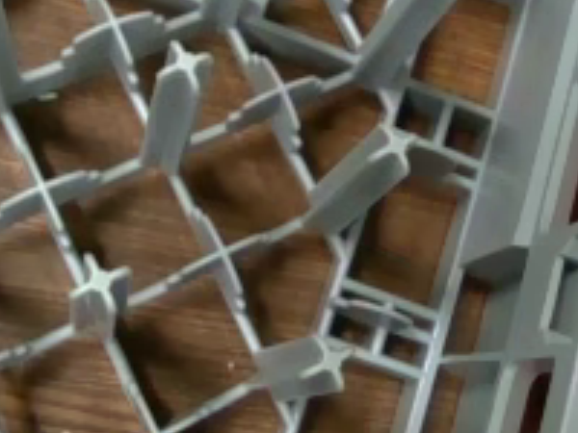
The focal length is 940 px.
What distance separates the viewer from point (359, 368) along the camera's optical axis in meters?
0.299

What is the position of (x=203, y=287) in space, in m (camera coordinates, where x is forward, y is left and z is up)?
(0.294, 0.026, -0.021)

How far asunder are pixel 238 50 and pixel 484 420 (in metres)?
0.136

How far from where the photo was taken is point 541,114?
273 millimetres

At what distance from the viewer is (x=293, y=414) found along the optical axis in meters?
0.282

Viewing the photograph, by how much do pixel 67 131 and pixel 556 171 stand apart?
15.0cm

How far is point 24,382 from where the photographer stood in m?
0.280

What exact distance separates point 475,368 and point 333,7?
0.125m

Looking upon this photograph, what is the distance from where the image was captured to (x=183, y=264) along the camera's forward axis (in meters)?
0.295

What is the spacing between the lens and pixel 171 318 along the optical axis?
29.1 centimetres

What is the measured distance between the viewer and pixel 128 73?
28.0 cm

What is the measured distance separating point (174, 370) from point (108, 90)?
0.091 m

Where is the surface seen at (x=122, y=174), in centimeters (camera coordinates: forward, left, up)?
(28.5, 4.9, 1.3)

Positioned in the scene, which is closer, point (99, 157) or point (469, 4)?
point (99, 157)

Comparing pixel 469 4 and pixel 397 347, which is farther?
pixel 469 4

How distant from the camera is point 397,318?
0.944 feet

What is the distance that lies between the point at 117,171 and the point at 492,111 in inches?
4.85

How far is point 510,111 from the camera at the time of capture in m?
0.300

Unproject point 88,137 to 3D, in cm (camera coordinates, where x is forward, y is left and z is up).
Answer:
(29.9, 6.2, 2.5)

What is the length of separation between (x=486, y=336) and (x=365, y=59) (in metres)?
0.093
